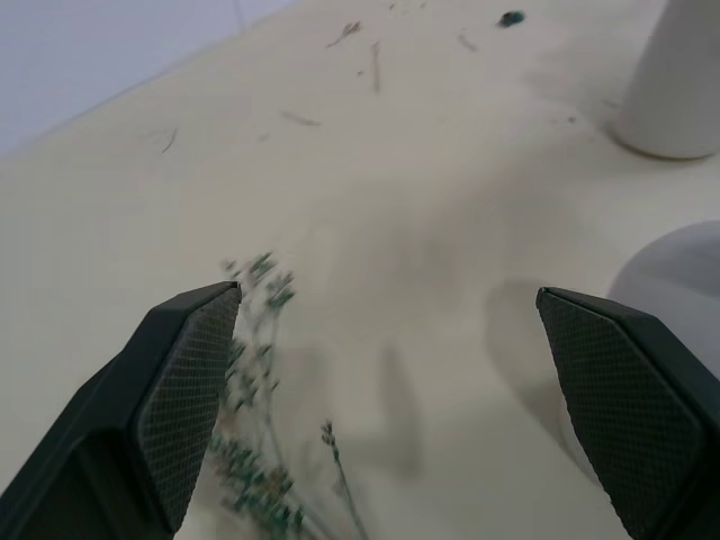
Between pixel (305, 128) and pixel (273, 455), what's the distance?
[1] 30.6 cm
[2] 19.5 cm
1

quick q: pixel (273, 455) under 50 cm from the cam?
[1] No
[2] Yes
2

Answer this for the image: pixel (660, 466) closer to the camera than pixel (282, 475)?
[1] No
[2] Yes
2

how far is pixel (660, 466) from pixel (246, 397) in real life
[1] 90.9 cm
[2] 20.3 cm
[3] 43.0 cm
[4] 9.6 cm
2

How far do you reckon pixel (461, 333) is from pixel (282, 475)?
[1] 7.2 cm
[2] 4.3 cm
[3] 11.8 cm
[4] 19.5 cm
3

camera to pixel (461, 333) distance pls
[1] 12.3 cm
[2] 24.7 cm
2

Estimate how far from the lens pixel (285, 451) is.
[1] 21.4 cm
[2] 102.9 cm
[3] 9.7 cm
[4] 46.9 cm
1

